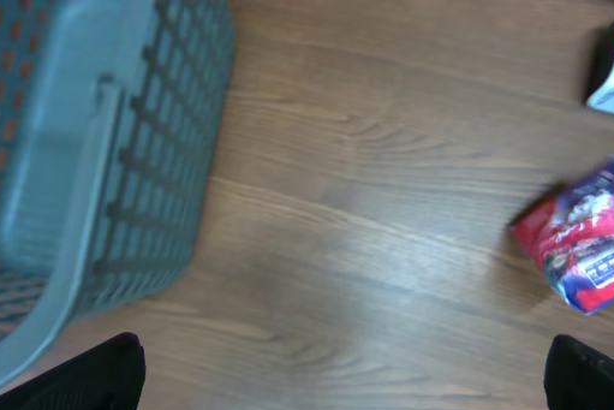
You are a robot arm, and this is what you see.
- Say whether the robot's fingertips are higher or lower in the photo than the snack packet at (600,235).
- lower
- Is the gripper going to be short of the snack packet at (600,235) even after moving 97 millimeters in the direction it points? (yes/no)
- yes
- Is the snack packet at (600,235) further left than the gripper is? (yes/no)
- no
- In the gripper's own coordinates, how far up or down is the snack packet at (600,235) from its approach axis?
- 96 millimeters down
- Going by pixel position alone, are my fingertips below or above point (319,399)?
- above
